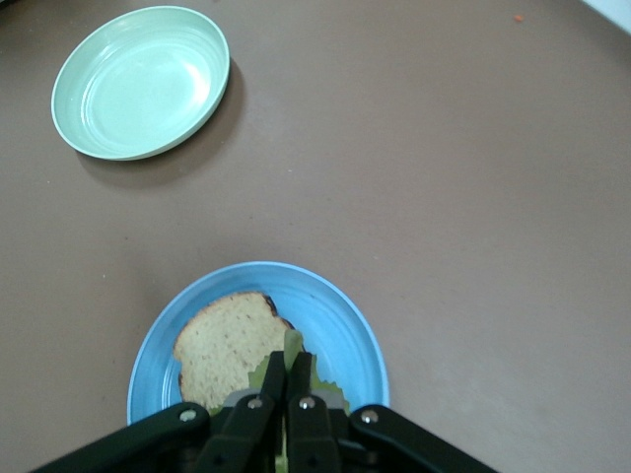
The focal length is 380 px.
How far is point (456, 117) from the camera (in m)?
0.360
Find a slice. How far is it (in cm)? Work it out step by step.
Location: (222, 345)
Edge pixels: (179, 384), (273, 309)
Size in the image = sqrt((273 - 179)**2 + (384 - 309)**2) = 120 px
Real size ~ 9.0 cm
Depth = focal length * real size / size in the image = 380 * 9.0 / 120 = 28.5 cm
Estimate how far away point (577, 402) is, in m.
0.270
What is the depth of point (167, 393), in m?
0.295
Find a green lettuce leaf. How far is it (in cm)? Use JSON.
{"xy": [293, 341], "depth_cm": 16.1}
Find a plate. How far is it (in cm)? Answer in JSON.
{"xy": [347, 315], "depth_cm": 29.3}
